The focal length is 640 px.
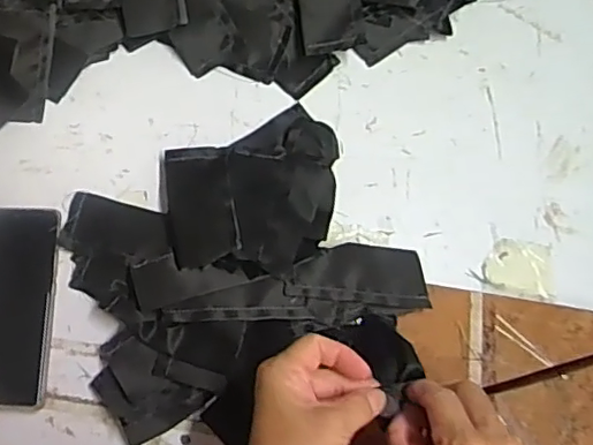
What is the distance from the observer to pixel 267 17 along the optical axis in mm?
593

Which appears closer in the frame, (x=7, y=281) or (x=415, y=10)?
(x=7, y=281)

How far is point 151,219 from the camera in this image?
52.4 centimetres

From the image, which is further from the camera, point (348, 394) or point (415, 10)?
point (415, 10)

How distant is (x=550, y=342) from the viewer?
54.1cm

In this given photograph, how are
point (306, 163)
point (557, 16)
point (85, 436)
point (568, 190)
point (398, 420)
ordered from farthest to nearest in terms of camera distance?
point (557, 16), point (568, 190), point (306, 163), point (85, 436), point (398, 420)

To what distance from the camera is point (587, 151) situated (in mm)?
621

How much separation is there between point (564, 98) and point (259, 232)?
12.85 inches

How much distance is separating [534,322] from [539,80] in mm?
233

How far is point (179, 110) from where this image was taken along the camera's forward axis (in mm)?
574

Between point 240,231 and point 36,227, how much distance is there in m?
0.174

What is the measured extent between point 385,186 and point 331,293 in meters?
0.127

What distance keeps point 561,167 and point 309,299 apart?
0.878ft

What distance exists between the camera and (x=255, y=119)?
0.584 m

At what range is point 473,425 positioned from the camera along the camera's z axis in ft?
1.309

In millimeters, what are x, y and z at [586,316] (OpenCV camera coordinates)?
(216, 72, 552)

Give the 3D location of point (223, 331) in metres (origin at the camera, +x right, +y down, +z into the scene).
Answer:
(-0.056, 0.081, 0.476)

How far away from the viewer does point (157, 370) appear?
1.545 feet

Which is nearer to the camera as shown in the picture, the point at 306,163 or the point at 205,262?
the point at 205,262

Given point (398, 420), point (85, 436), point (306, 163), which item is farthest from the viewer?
point (306, 163)

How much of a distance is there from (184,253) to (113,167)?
11.3 cm

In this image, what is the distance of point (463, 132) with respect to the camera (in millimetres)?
616

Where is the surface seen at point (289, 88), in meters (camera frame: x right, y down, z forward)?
(-0.010, -0.123, 0.598)
